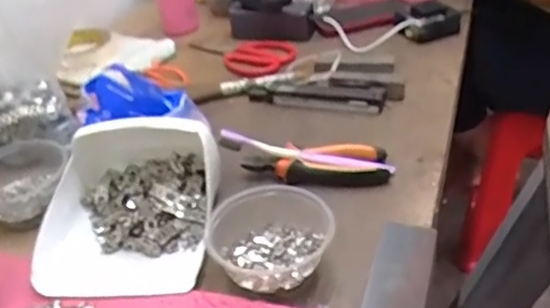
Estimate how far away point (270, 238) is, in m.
0.48
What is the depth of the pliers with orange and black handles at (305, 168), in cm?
61.1
